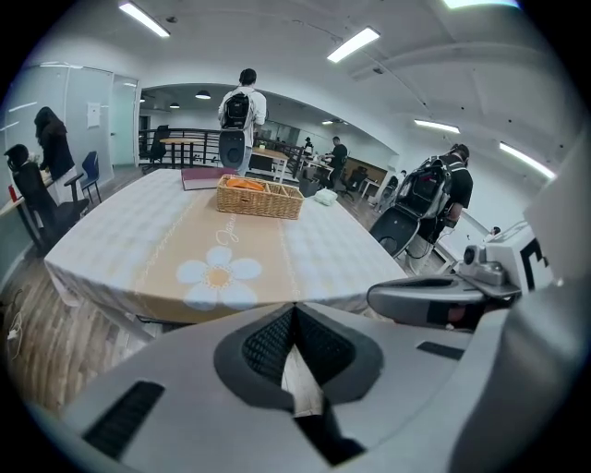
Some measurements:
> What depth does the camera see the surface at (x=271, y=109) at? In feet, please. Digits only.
12
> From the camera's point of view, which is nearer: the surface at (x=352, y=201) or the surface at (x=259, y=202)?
surface at (x=259, y=202)
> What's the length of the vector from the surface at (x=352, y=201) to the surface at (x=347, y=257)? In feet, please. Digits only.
14
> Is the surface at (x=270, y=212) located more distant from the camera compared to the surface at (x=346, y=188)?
No.
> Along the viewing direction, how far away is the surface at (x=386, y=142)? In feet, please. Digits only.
12
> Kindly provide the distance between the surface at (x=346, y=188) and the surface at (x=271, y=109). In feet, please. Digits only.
12
